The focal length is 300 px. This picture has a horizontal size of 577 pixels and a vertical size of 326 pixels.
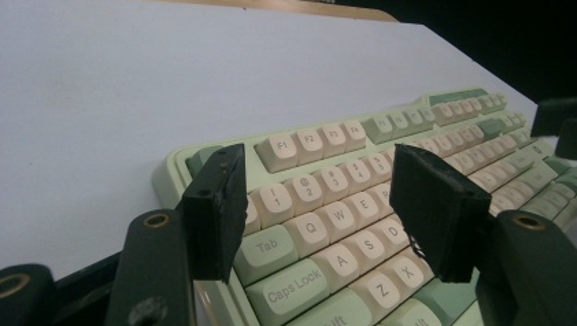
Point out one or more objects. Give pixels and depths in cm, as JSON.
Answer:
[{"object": "keyboard", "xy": [355, 204], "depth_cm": 15.5}]

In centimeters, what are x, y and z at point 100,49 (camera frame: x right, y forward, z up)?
(-14.3, 22.6, 8.6)

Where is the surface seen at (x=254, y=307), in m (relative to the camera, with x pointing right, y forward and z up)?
(-0.013, 0.111, -0.054)

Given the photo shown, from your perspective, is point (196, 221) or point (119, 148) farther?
point (119, 148)

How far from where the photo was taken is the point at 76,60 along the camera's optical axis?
210 mm

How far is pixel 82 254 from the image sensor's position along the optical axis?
0.129 meters

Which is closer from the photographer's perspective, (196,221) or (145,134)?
(196,221)

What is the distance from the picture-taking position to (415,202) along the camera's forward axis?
0.280 feet

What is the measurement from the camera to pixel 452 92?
305 millimetres

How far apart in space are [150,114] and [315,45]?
22.7 cm

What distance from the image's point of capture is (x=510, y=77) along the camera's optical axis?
0.624 metres

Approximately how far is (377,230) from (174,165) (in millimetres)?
104

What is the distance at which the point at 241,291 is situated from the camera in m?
0.114

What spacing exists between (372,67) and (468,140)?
0.538 feet

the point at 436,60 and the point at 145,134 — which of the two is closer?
the point at 145,134

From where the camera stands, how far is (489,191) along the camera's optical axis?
208mm

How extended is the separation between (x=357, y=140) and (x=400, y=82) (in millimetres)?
215

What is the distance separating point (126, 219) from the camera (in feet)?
0.477
